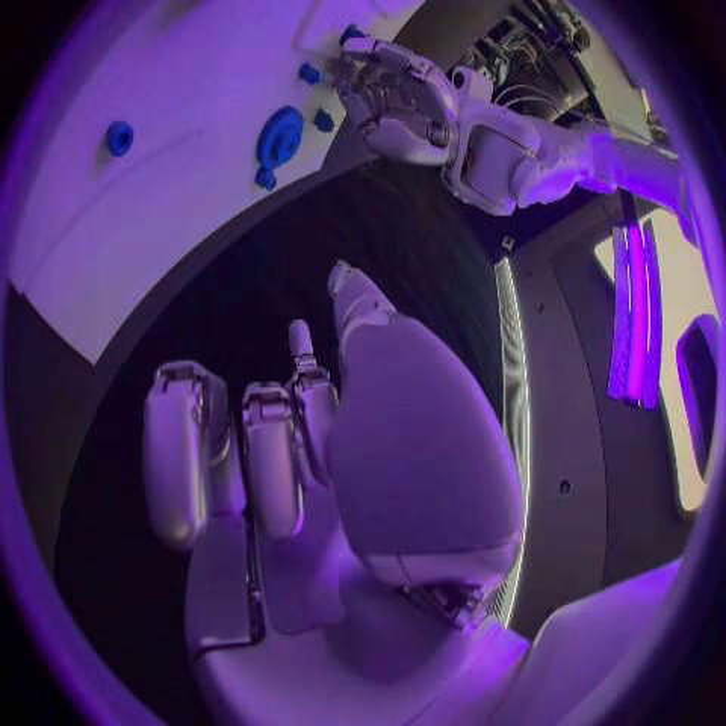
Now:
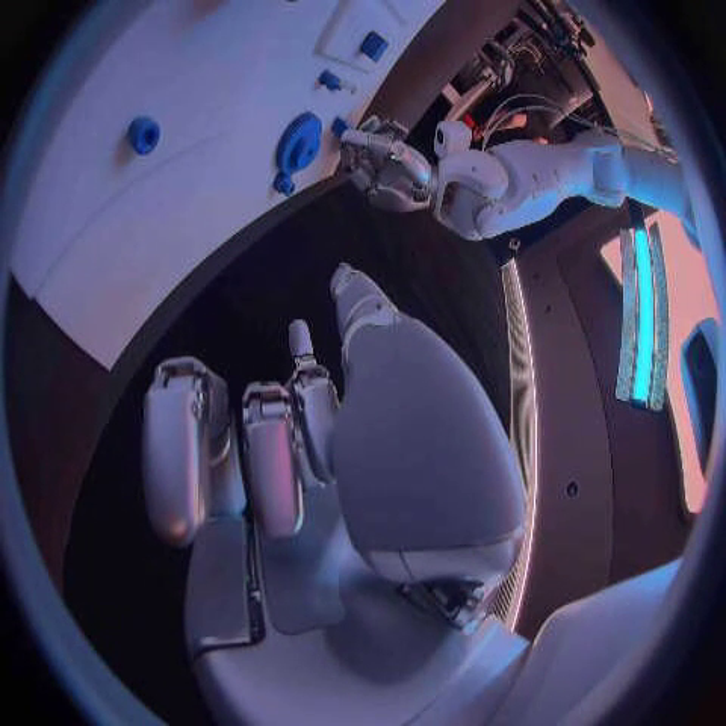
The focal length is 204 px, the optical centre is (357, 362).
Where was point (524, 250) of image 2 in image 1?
[517, 249]
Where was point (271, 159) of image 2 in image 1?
[252, 154]
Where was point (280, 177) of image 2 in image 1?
[262, 172]
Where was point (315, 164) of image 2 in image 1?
[297, 159]
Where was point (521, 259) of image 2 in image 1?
[514, 258]
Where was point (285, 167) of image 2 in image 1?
[266, 161]
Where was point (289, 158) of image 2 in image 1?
[270, 152]
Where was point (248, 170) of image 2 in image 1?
[228, 165]
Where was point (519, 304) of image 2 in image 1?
[512, 302]
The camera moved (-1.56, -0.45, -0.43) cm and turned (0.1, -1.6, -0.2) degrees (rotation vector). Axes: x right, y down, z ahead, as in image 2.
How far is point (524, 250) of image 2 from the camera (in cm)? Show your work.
Match in image 1: (517, 249)
Lens distortion: too large to triangulate
Depth by eye ≈ 178.5 cm
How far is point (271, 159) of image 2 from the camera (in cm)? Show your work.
Match in image 1: (252, 154)
Lens distortion: too large to triangulate
Depth by eye ≈ 16.1 cm
